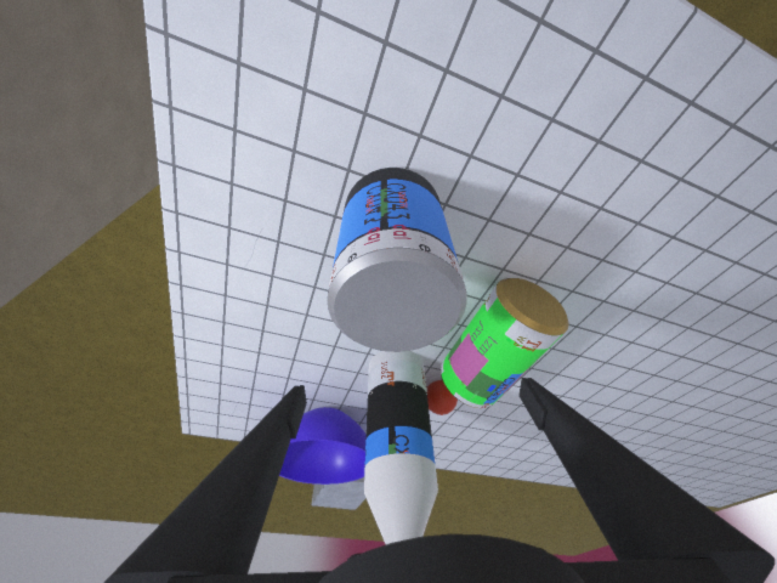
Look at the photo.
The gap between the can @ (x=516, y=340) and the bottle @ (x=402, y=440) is 0.022 metres.
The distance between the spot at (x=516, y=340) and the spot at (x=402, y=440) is 0.131 metres.
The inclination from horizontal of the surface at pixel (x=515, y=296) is 90 degrees.
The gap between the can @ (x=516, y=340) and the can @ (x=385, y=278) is 0.067 metres.
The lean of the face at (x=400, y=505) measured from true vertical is 27 degrees.
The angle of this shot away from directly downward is 41 degrees.
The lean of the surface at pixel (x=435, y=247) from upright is 0 degrees.
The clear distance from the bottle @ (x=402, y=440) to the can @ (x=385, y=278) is 0.128 metres.
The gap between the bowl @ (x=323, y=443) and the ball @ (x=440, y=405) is 0.087 metres.
